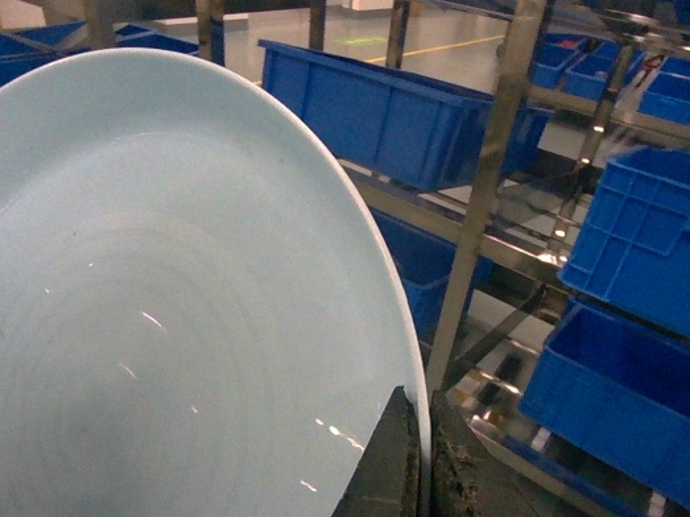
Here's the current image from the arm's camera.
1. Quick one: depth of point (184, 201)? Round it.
14 centimeters
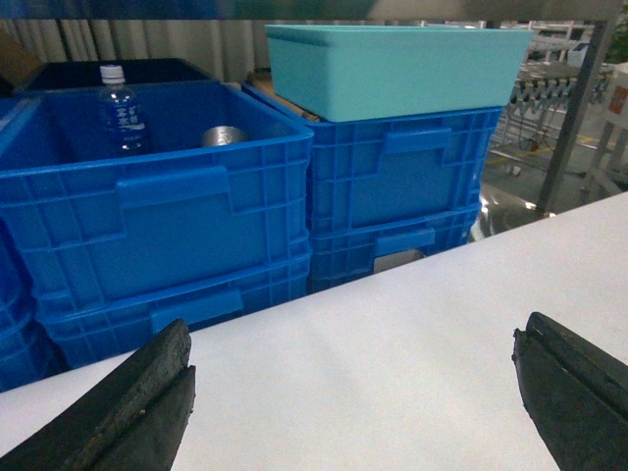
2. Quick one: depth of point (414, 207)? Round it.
61 centimeters
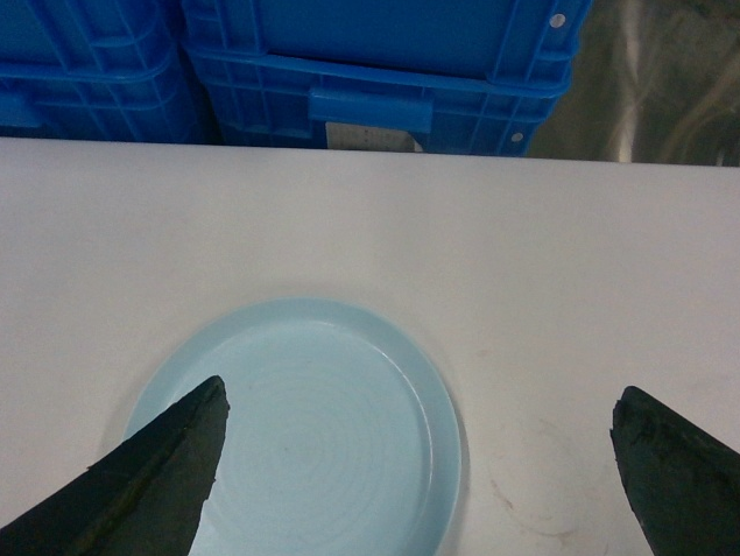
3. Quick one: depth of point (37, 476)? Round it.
25 centimeters
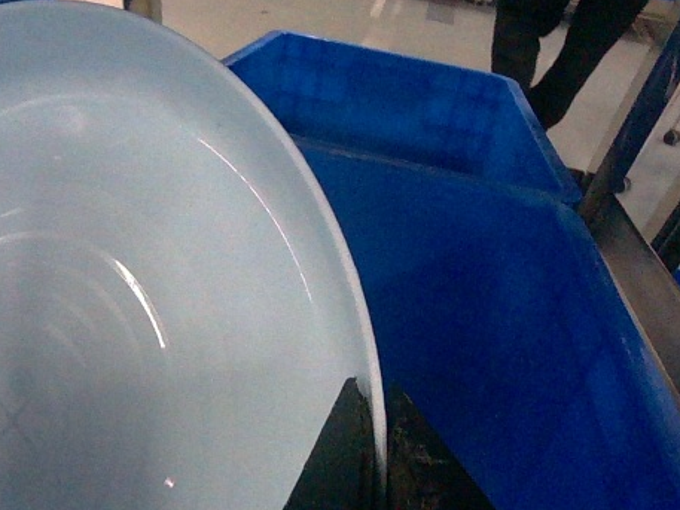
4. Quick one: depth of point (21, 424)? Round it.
13 centimeters
